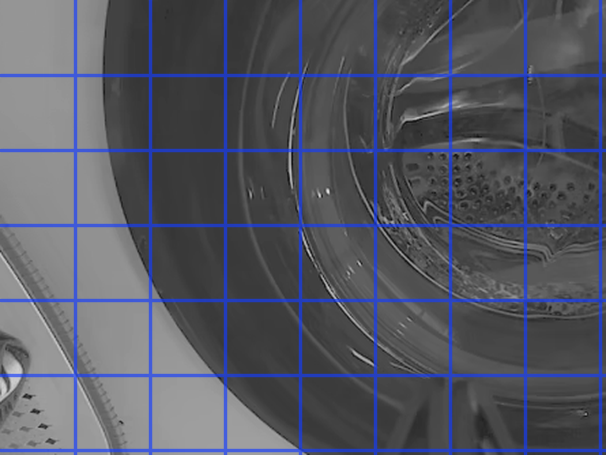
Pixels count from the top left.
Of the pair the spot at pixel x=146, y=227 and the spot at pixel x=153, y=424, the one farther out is the spot at pixel x=153, y=424.
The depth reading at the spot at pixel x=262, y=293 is 15 in.
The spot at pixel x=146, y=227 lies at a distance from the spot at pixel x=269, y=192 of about 3 in.
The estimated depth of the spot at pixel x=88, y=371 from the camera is 17 in.
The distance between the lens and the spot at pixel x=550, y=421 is 15 in.
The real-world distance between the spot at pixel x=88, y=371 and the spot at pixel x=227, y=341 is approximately 4 in.
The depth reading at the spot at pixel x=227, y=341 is 15 in.
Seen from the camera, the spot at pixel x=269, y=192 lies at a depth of 15 in.
